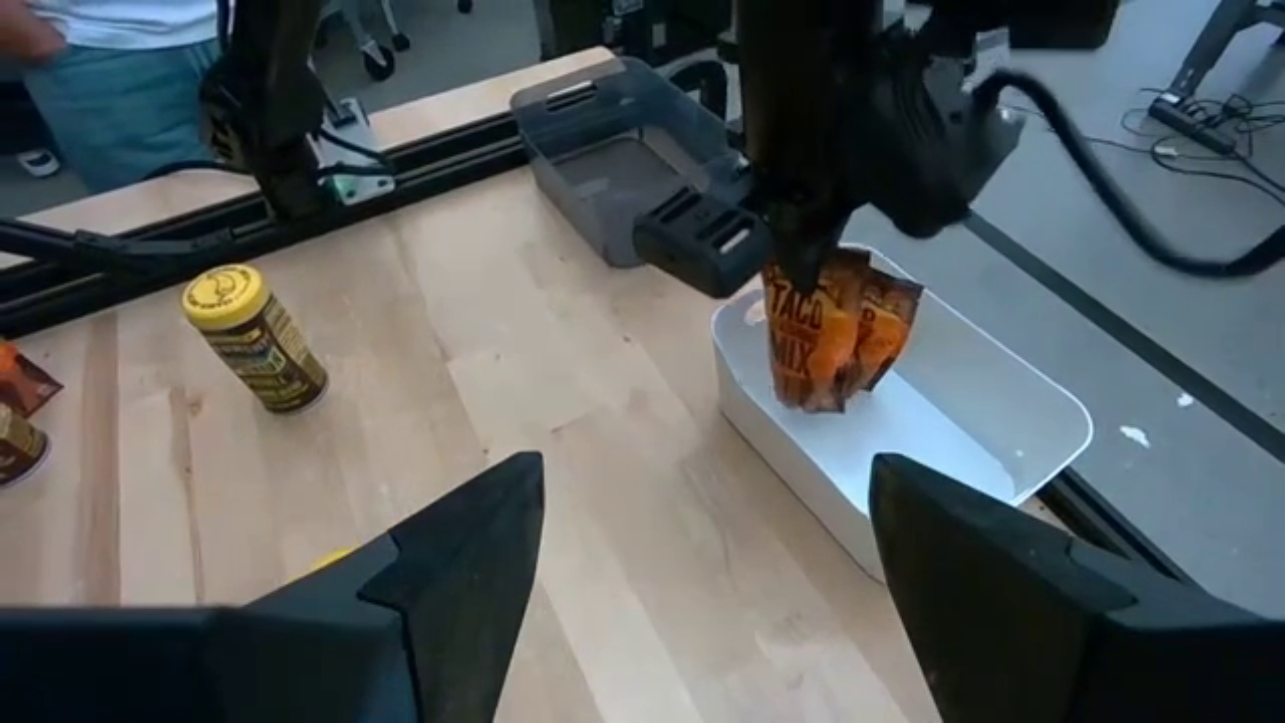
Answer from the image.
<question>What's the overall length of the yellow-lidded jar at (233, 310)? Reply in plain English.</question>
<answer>Measured along its longest side, the yellow-lidded jar at (233, 310) is about 114 mm.</answer>
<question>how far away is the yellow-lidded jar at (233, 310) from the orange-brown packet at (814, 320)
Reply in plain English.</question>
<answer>The 3D distance between the orange-brown packet at (814, 320) and the yellow-lidded jar at (233, 310) comes to 355 mm.</answer>
